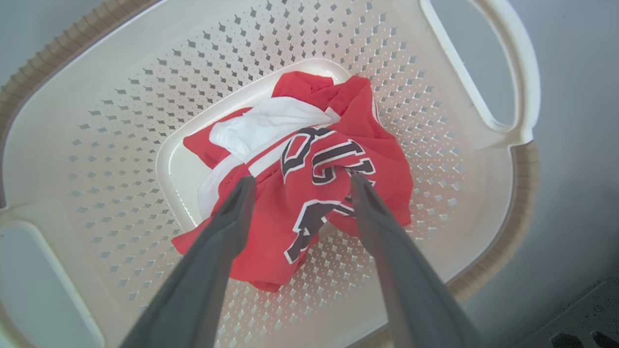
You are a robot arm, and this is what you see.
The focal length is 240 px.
Which is further into the scene, the spot at (499, 155) or the basket near (143, 96)? Answer: the basket near (143, 96)
Can you estimate how far the basket near (143, 96) is from the clothes near (362, 113)? Answer: 19.0 centimetres
What is the distance between the spot at (115, 321) and the spot at (373, 51), measured point to point? Answer: 29.6 centimetres
Distance of the clothes near (362, 113) from camera < 10 centimetres? Answer: no
